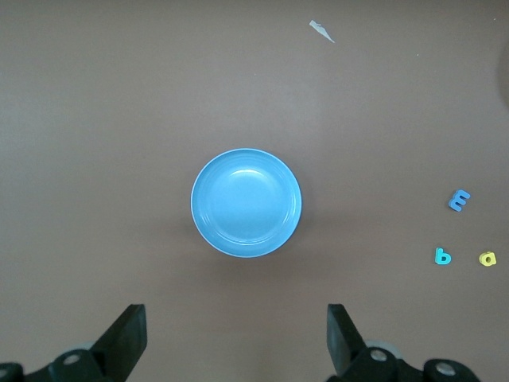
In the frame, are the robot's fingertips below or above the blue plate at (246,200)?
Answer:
below
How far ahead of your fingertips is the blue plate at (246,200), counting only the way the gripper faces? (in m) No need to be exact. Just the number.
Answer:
0.41
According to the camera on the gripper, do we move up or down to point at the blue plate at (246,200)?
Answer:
up
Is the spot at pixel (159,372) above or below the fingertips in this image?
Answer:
below
